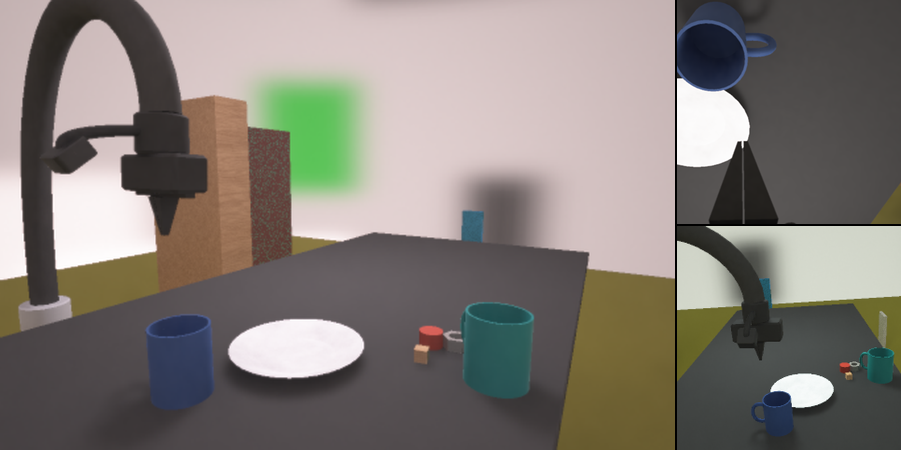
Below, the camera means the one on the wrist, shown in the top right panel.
what depth is the mug at pixel x=716, y=47 at Approx. 286mm
I need to know: is the spot at x=900, y=37 over 200mm from the camera? Reply YES or NO. YES
How long would a straight line from the spot at x=900, y=37 to the mug at pixel x=716, y=47 be? Approx. 273mm
